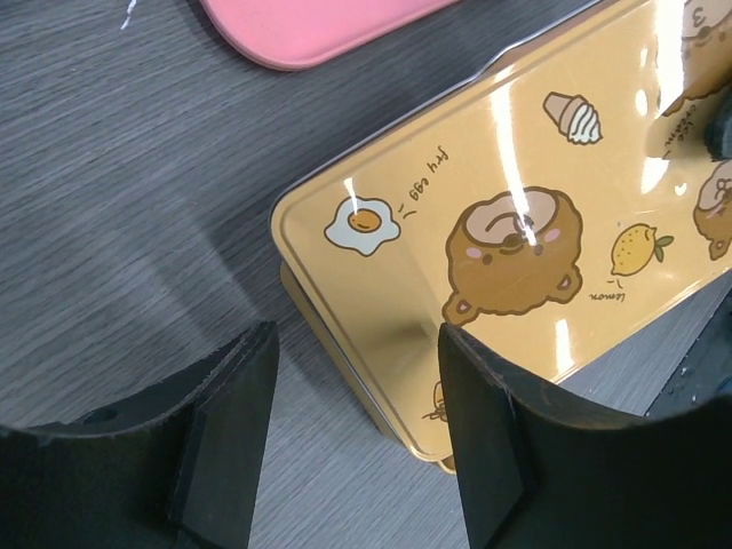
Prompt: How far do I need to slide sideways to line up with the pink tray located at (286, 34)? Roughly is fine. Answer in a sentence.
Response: The side-to-side move that centers the gripper on the pink tray located at (286, 34) is 3 cm to the left.

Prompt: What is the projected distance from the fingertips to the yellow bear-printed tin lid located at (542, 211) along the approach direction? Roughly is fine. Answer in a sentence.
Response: The forward offset of the yellow bear-printed tin lid located at (542, 211) from the gripper's fingertips along the gripper's pointing direction is 3 cm.

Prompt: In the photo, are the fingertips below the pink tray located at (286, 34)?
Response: Yes.

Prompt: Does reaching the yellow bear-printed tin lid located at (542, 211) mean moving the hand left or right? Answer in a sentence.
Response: With the gripper as reference, the yellow bear-printed tin lid located at (542, 211) sits to the right.

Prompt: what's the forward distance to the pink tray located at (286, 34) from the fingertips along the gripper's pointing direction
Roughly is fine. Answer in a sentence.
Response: In the gripper's forward direction, the gap from the tips to the pink tray located at (286, 34) measures 13 cm.

